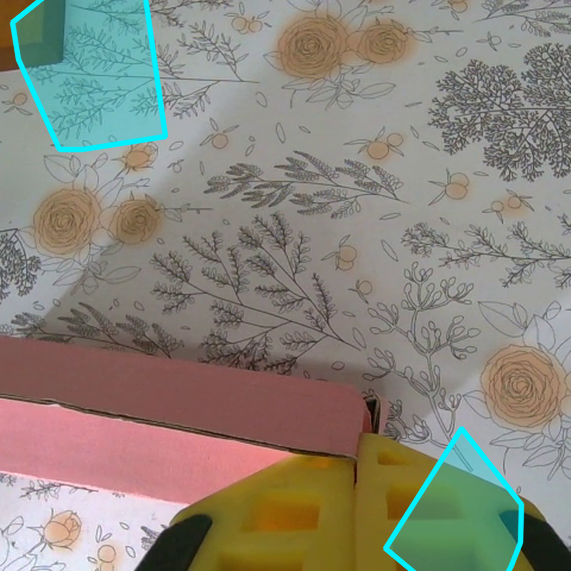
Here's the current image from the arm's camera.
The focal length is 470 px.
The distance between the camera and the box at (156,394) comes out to 4 inches.
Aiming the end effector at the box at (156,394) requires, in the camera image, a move up.
